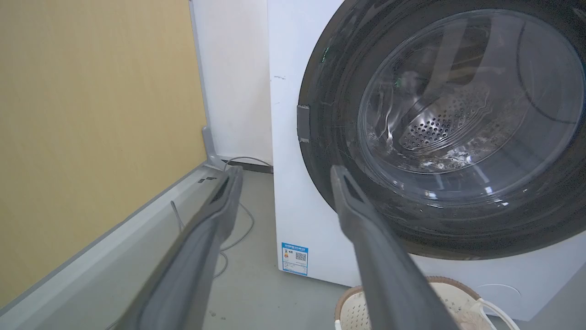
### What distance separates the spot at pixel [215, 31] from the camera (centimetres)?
86.8

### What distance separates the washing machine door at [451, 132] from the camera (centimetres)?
39.4

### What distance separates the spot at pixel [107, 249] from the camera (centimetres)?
71.3

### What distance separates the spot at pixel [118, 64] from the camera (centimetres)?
62.7

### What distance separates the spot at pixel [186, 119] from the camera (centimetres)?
93.3

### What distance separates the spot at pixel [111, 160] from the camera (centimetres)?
66.6

